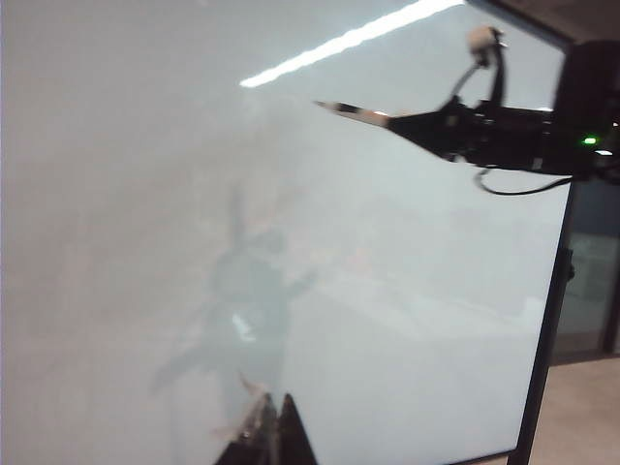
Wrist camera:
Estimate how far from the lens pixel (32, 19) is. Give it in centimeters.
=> approximately 47.4 centimeters
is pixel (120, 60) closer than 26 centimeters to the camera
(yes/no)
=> no
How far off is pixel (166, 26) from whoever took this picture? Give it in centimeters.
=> approximately 53.5 centimeters
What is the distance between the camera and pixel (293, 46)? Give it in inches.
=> approximately 24.2 inches
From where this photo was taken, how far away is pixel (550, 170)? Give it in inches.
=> approximately 16.2 inches
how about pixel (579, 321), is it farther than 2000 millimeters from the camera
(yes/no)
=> yes
